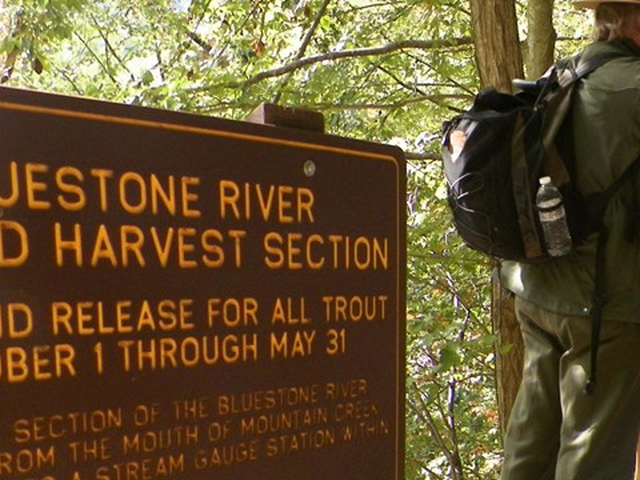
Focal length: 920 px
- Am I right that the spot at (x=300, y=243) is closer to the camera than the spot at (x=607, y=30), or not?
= Yep.
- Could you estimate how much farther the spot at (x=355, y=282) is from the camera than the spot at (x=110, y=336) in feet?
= 0.8
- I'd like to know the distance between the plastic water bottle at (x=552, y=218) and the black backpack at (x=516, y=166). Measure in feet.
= 0.5
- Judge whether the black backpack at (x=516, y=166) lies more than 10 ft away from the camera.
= Nope.
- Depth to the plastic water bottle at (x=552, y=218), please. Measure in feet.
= 7.1
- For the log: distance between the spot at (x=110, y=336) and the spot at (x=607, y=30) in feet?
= 5.2
